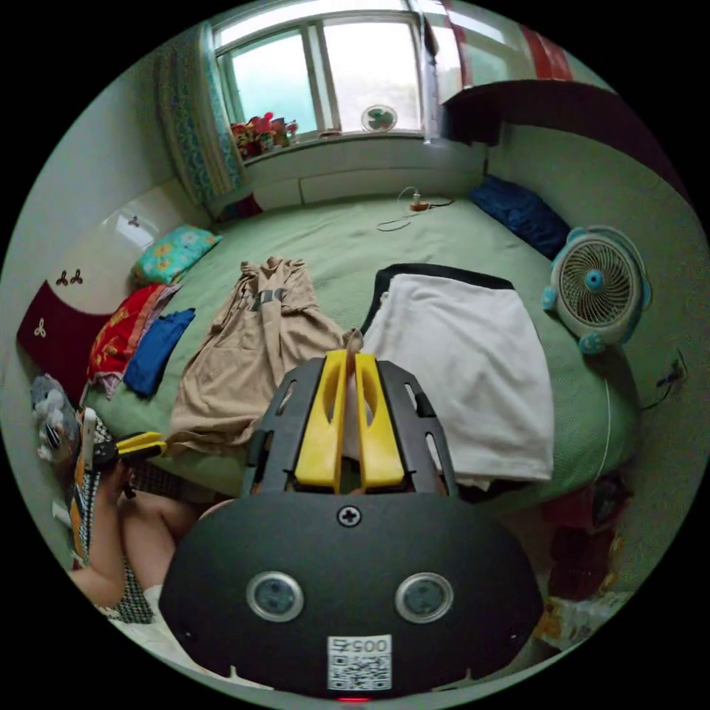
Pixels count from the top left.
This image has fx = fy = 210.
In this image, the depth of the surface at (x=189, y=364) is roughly 16.5 inches.
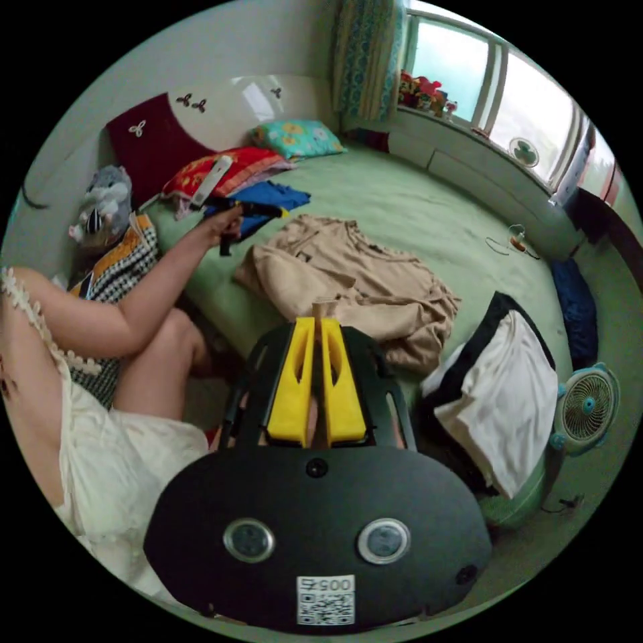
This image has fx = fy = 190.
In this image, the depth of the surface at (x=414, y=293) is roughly 14.7 inches.
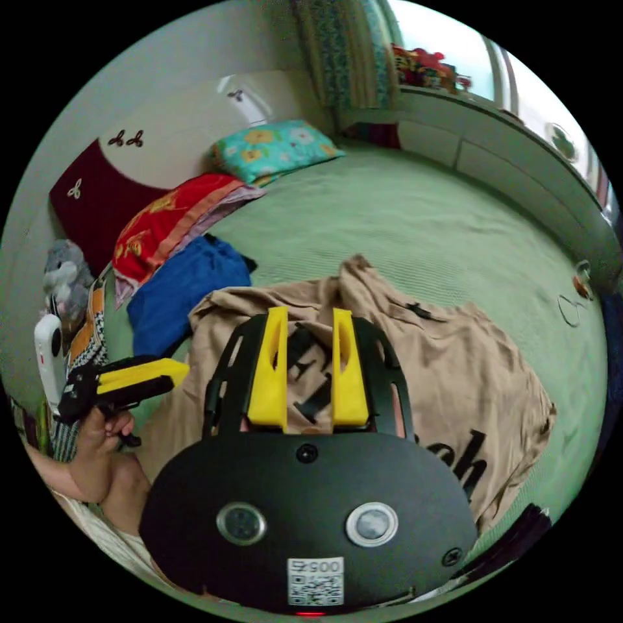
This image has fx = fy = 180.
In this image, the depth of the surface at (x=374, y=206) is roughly 14.5 inches.
